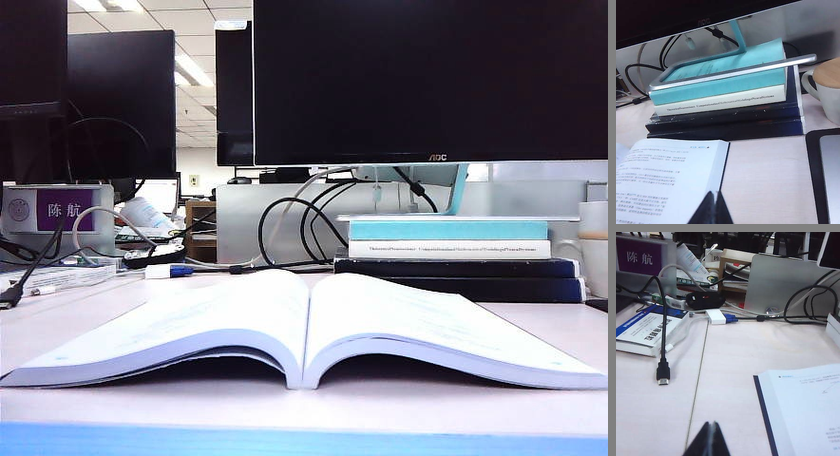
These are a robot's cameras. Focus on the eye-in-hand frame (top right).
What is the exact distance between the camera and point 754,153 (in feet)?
1.09

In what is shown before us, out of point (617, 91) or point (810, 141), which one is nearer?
point (810, 141)

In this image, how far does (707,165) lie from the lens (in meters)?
0.32

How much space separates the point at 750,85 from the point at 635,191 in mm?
236

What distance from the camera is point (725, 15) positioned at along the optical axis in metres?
0.37

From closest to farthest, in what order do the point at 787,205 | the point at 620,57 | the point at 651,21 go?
the point at 787,205
the point at 651,21
the point at 620,57

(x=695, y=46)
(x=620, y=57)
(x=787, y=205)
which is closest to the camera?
(x=787, y=205)

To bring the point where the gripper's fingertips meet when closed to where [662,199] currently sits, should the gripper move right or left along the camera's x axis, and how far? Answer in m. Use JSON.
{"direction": "left", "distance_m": 0.080}

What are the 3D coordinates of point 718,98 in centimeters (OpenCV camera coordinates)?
(-1.6, -2.4, 37.9)

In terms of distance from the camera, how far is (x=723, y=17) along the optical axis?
0.37 metres

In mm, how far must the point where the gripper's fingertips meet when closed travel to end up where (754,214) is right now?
175

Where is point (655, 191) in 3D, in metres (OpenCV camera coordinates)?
(-0.099, 0.110, 0.297)

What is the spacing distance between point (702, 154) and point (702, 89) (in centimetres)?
11.6

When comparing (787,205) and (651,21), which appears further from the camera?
(651,21)

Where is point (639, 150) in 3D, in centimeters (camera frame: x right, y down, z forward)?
(-16.0, 6.8, 39.1)

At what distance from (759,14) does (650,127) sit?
35.5 cm

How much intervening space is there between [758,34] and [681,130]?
12.29 inches

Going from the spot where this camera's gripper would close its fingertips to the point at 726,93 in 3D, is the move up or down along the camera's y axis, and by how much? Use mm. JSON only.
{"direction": "up", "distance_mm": 71}

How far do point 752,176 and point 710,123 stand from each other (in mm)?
132

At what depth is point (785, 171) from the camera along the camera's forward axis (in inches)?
11.27

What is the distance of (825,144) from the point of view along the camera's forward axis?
27.1cm

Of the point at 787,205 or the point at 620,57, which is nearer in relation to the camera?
the point at 787,205

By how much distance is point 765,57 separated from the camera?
0.41 m

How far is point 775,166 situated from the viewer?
298 millimetres

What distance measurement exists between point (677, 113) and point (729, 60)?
0.16 meters

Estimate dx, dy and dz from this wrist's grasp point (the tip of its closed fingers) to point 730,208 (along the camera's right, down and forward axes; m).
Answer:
(0.008, 0.081, 0.166)

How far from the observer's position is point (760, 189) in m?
0.27
